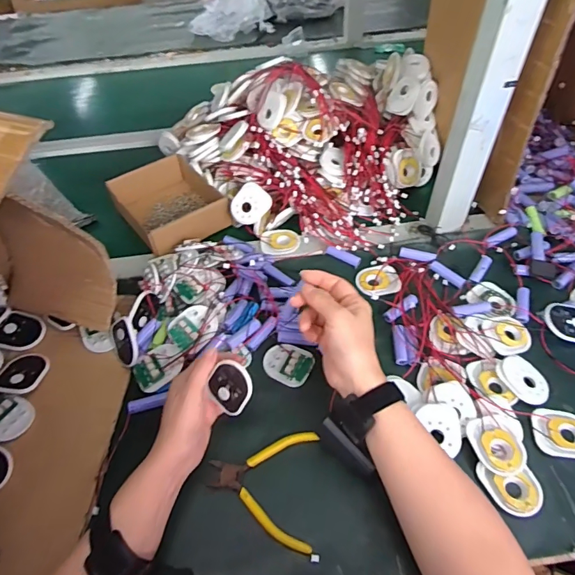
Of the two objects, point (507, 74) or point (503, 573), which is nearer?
point (503, 573)

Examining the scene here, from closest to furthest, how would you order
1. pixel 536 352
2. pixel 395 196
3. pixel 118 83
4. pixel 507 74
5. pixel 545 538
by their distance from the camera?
1. pixel 545 538
2. pixel 507 74
3. pixel 536 352
4. pixel 395 196
5. pixel 118 83

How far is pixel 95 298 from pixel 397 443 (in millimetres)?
377

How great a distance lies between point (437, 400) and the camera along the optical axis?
18.42 inches

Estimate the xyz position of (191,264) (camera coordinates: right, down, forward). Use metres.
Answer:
(-0.129, -0.030, 0.582)

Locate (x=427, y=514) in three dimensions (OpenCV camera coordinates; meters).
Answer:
(0.115, 0.187, 0.358)

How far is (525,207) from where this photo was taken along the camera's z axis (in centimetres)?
64.4

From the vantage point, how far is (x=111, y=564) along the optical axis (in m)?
0.353

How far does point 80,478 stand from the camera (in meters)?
0.443

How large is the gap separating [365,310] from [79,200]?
23.55 inches

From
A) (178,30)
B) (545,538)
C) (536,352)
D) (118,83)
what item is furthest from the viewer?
(178,30)

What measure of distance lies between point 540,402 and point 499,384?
0.043m

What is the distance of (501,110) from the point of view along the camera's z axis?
0.493 m

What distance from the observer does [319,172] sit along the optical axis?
0.668 metres

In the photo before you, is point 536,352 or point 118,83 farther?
point 118,83

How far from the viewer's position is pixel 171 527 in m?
0.410

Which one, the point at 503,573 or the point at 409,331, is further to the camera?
the point at 409,331

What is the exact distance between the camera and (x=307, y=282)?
1.528ft

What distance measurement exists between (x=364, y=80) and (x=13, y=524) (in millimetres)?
737

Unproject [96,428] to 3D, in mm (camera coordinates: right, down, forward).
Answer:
(-211, 155, 477)

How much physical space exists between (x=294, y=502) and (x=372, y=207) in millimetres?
433

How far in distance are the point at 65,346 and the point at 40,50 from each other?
1.075 metres

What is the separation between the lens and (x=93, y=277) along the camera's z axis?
1.677 ft
